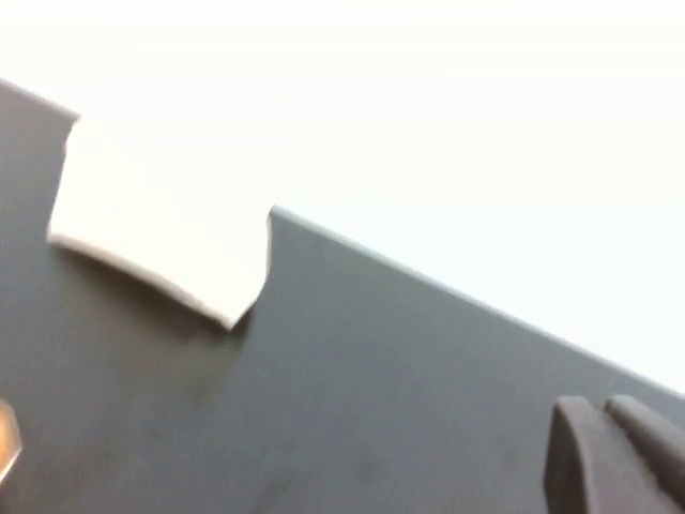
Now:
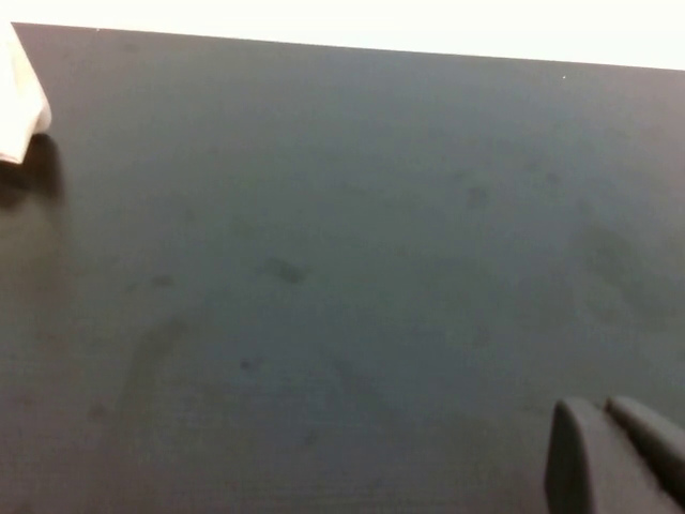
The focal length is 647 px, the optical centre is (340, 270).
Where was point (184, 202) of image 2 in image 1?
[323, 388]
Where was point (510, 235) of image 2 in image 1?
[527, 496]
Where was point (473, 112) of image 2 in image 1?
[539, 386]
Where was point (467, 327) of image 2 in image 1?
out of view
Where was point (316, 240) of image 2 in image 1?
[397, 448]
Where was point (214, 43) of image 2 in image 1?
[377, 264]
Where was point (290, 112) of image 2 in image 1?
[411, 340]
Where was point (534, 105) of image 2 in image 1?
[587, 395]
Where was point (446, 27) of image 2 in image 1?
[544, 308]
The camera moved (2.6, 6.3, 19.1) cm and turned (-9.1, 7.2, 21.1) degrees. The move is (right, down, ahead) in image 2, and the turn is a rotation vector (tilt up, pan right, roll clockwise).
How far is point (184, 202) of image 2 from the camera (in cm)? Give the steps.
In image 1: (323, 388)
Lens distortion: small
Without the rotation = (323, 388) rotated by (9.1, -7.2, -21.1) degrees = (268, 300)
Parallax in y = 300 - 202 = 98 px
Pixels from centre = 300 - 270 = 30 px
Depth = (focal length · move down - pixels from centre · move ahead) / parallax = (647 · 6.3 - 30 · 19.1) / 98 = (4076.1 - 573) / 98 = 3503.1 / 98 = 35.7 cm
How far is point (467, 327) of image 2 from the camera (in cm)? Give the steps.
In image 1: out of view, so can't triangulate
Depth by eye ≈ 31.8 cm
